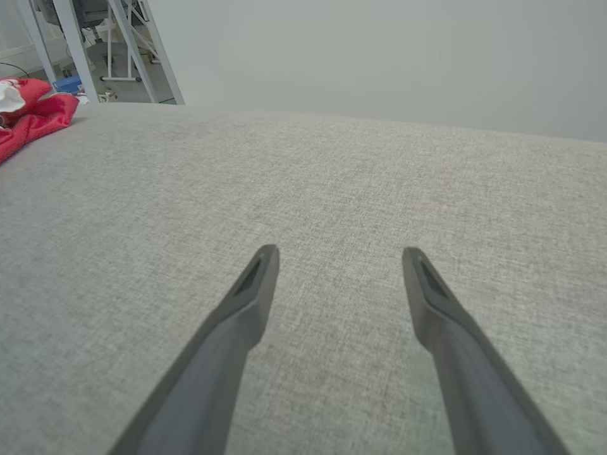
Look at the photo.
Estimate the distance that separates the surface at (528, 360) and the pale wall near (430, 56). Approximately 452 millimetres
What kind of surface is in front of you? It is a wide, flat, speckled grey surface.
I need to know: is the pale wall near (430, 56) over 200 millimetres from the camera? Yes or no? Yes
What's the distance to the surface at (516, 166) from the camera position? Approximately 183 millimetres
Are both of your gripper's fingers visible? Yes, both are visible.
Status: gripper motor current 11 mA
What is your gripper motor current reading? 11 mA
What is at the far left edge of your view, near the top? A red and white cloth-like item.
